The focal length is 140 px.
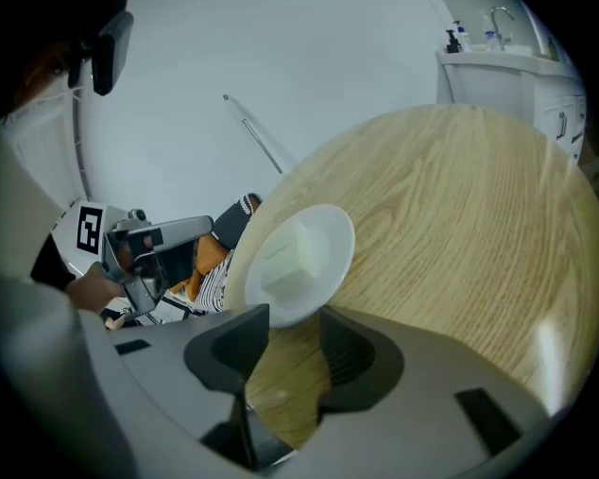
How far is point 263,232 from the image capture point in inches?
10.86

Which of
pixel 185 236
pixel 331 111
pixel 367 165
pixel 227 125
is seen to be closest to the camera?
pixel 185 236

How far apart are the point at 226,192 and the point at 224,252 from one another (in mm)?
565

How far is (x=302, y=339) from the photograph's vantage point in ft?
0.329

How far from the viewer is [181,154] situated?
0.677m

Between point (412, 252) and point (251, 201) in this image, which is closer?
point (412, 252)

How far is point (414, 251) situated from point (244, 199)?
97.0cm

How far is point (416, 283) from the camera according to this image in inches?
2.94

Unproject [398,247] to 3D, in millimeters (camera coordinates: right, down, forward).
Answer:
(75, 6, 96)

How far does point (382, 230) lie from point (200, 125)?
3.225 ft

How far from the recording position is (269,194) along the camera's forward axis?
411 millimetres

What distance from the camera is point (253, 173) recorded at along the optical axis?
793mm

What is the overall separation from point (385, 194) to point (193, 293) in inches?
60.80

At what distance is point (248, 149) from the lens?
26.93 inches

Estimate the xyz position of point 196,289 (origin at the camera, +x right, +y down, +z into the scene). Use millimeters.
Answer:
(-962, 475, 1127)

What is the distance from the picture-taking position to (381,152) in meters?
0.180

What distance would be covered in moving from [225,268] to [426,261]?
119.4 cm

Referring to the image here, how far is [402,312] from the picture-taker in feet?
0.232

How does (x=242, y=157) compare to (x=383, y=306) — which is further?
(x=242, y=157)

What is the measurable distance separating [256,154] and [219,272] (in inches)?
36.69

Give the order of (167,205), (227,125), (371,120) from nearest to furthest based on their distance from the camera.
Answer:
(371,120) < (227,125) < (167,205)

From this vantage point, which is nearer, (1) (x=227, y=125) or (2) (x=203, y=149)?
(1) (x=227, y=125)

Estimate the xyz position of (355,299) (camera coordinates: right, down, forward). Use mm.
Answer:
(41, 44, 96)
